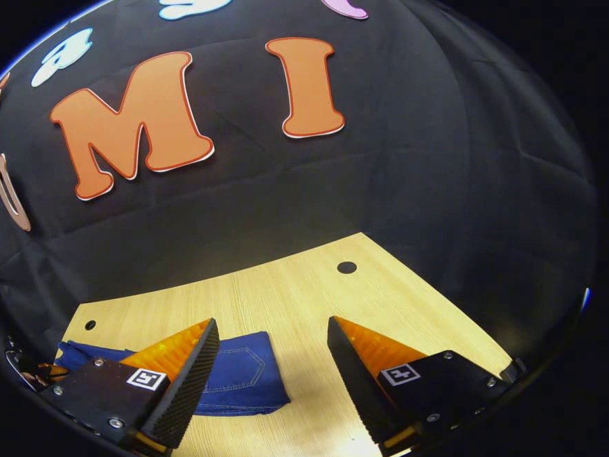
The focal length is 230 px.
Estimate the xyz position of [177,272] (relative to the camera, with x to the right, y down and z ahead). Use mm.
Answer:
(-345, 142, 531)

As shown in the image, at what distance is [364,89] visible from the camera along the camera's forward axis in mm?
479

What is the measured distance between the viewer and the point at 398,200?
0.699 m

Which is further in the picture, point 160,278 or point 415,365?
point 160,278

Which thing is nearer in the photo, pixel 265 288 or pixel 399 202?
pixel 265 288

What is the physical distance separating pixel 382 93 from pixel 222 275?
2.476 ft

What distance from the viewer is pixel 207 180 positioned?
0.444 metres

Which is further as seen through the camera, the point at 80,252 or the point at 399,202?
the point at 399,202

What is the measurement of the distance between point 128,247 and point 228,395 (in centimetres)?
46.2

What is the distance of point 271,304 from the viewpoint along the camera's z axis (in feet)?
1.555

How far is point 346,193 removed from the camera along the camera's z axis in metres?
0.612

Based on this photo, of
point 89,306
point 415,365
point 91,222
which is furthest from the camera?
point 89,306

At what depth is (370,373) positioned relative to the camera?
80 millimetres

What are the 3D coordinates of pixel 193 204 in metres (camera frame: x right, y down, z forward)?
(-0.250, -0.062, 0.458)

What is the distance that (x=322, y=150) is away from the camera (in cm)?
52.3

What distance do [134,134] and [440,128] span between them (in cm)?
82.3

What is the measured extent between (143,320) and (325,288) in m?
0.481

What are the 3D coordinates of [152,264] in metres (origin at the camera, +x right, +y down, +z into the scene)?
(-0.401, 0.112, 0.489)

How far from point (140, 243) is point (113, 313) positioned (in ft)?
0.981

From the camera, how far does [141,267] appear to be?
1.571 feet

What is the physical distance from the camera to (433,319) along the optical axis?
1.199ft

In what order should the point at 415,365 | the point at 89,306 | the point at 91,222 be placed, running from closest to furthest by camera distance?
the point at 415,365
the point at 91,222
the point at 89,306

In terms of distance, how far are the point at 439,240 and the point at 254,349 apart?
0.685 m
